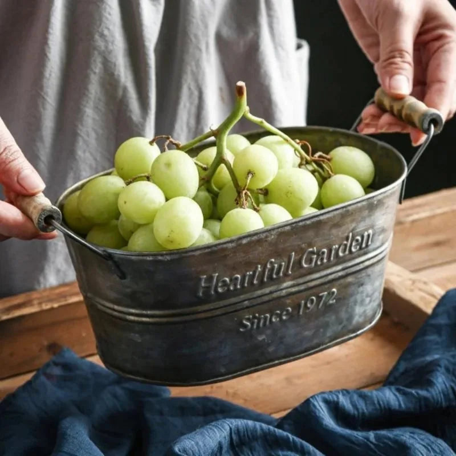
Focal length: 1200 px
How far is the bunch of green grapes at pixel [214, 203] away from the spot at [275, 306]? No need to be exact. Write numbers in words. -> seven centimetres
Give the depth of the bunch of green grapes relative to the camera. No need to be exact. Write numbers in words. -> seventy centimetres
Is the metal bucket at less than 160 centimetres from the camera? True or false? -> true
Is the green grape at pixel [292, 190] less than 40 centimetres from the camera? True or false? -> false
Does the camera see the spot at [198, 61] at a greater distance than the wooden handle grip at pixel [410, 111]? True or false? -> true
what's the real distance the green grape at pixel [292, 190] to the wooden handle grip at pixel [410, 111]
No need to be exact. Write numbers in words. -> ten centimetres
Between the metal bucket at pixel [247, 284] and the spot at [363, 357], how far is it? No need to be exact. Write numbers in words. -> eighteen centimetres
